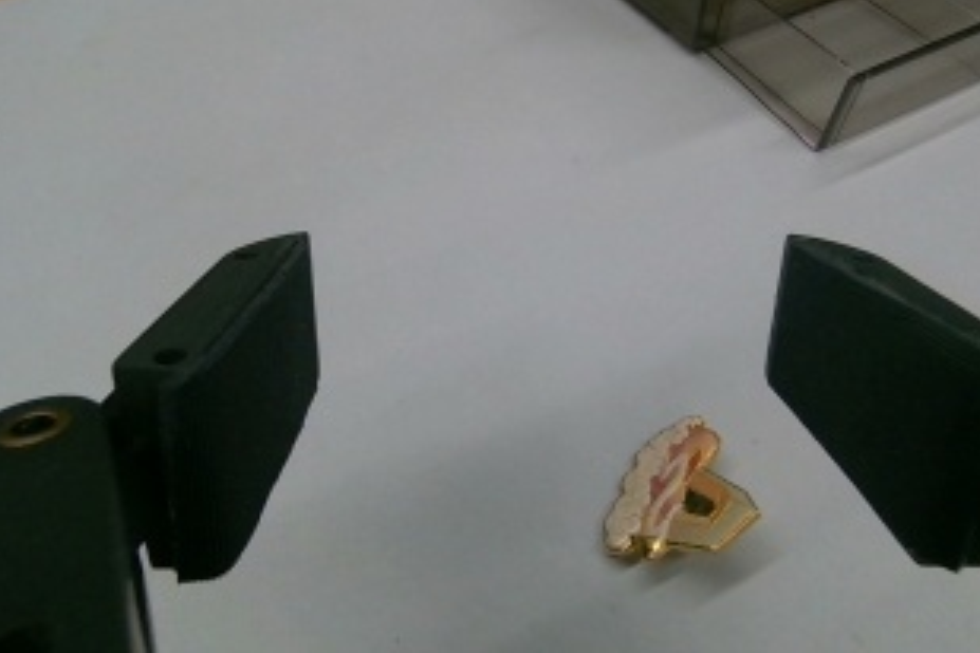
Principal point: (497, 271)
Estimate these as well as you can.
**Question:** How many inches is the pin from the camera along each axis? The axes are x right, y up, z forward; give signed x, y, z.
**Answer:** (1.6, -2.0, 6.1)

